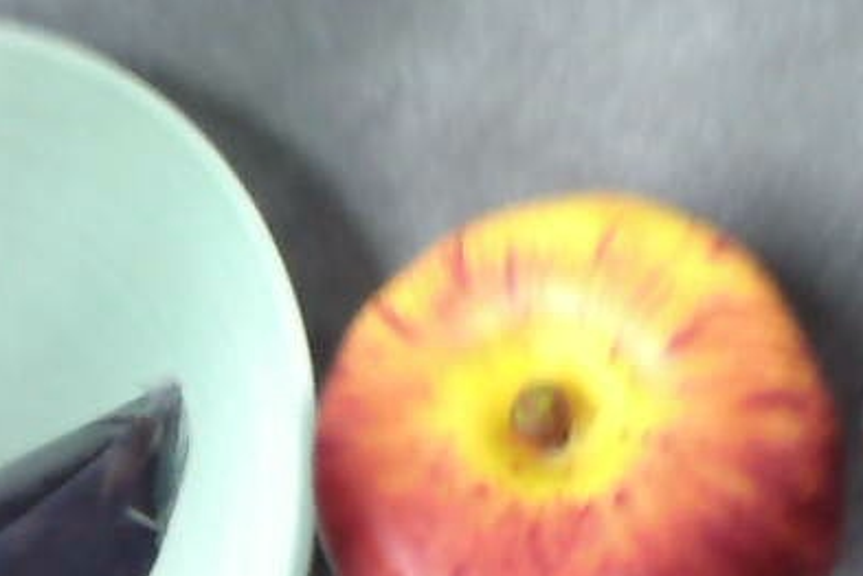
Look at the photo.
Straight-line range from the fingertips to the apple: 2 cm.
